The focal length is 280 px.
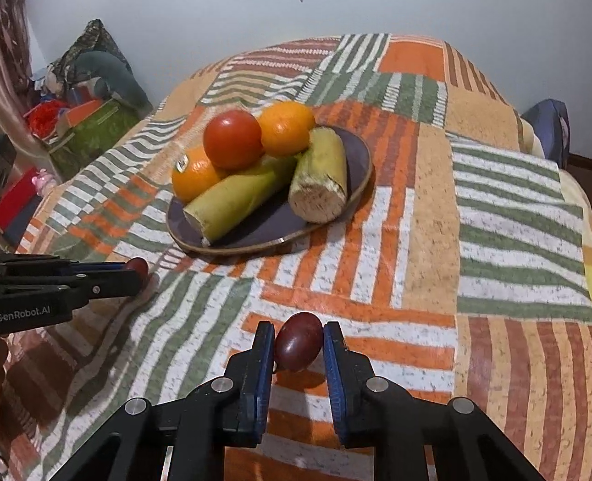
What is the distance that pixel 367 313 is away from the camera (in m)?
0.151

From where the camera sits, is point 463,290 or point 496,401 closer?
point 496,401

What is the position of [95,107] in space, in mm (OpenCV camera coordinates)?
(-1070, -744, 1122)

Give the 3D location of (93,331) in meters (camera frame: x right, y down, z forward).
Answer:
(-0.156, 0.067, 0.169)

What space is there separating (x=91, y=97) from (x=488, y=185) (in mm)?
1731

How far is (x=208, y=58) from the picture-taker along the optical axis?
1.155 m

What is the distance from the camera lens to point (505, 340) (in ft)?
0.377

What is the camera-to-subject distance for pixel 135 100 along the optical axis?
126.7 centimetres

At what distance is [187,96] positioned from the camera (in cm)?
47.8

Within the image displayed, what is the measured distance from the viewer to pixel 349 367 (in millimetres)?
85

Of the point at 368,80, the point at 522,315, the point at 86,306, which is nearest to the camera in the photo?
the point at 522,315

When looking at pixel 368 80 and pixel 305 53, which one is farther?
pixel 305 53

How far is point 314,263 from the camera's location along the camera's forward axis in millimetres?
177

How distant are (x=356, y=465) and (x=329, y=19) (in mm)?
1360

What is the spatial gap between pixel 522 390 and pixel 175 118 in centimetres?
57.2

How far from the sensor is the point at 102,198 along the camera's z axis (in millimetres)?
317

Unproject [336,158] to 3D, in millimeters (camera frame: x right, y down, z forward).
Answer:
(27, -55, 183)

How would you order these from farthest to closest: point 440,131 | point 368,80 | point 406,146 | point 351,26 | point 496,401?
point 351,26
point 368,80
point 440,131
point 406,146
point 496,401

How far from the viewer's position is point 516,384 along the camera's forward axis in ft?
0.313

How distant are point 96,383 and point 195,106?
45.3cm

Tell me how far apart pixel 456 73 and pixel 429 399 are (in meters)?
0.514

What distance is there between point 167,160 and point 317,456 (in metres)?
0.372
